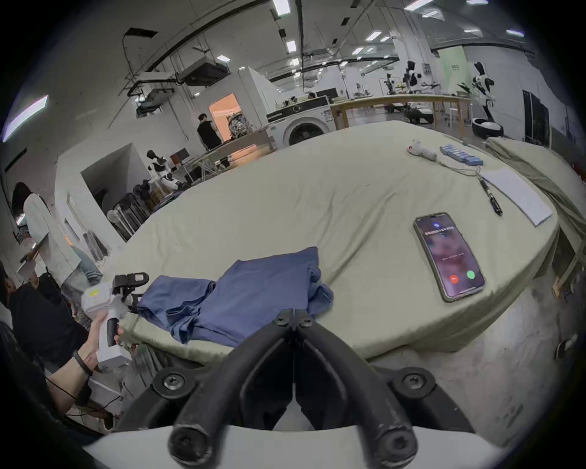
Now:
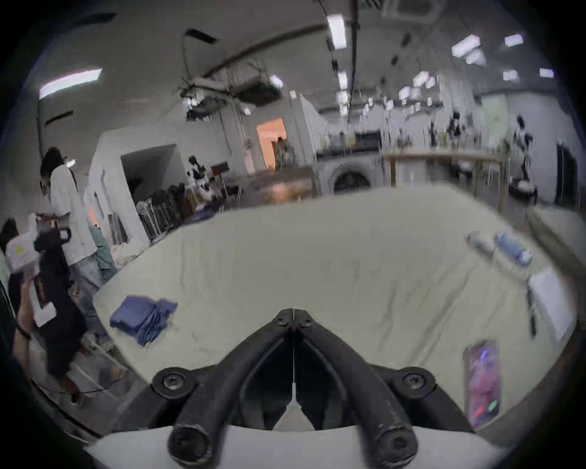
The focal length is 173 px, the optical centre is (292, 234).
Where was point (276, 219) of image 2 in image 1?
[235, 178]
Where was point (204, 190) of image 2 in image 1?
[168, 180]
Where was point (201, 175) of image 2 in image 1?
[162, 166]
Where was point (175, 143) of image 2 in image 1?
[130, 142]
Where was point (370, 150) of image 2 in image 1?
[320, 101]
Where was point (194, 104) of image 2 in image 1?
[142, 100]
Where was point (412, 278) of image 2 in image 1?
[352, 185]
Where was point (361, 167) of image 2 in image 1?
[314, 119]
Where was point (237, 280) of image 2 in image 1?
[203, 228]
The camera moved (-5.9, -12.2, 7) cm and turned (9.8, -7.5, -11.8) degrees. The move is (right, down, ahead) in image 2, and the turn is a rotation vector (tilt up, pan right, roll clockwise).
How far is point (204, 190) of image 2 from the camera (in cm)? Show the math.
In image 1: (168, 180)
Lens distortion: too large to triangulate
Depth ≈ 380.3 cm
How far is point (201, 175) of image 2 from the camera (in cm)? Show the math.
In image 1: (162, 166)
Lens distortion: too large to triangulate
Depth ≈ 369.1 cm
